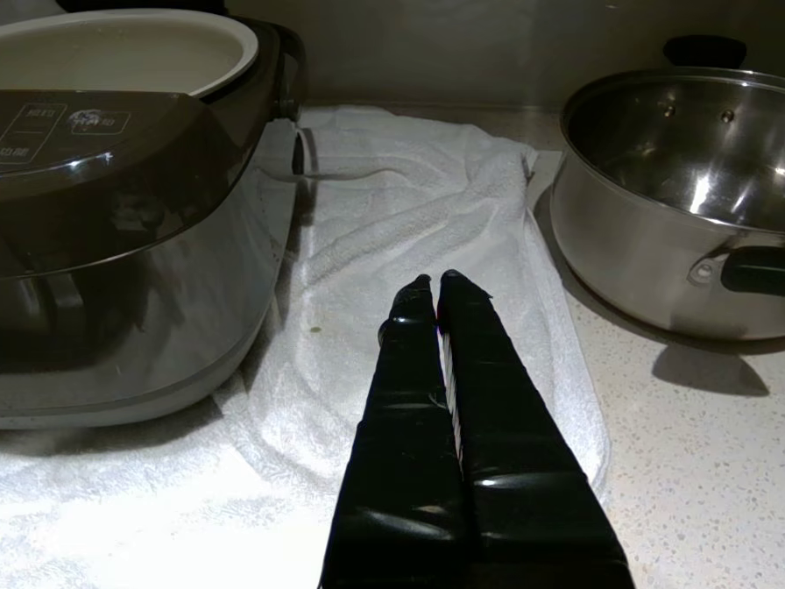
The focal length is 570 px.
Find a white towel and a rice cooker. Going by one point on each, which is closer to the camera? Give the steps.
White towel: pixel (163, 514), depth ≈ 31.8 cm
Rice cooker: pixel (62, 217), depth ≈ 22.7 cm
Comparison: 22.7 < 31.8
Answer: rice cooker
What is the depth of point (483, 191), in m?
0.51
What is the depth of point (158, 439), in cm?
35.1
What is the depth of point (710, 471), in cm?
34.2
